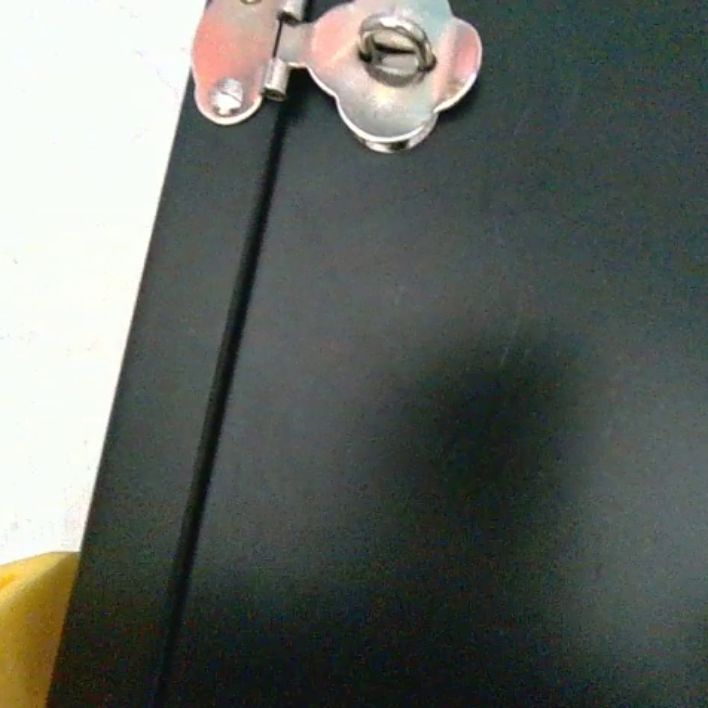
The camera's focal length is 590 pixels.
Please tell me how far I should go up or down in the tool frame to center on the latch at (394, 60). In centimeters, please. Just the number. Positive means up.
7
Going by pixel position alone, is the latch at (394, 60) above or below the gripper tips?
Above
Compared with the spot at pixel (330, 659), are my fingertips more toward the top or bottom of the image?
Top
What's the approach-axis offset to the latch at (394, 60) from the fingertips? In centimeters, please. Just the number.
2
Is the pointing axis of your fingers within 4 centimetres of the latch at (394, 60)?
No
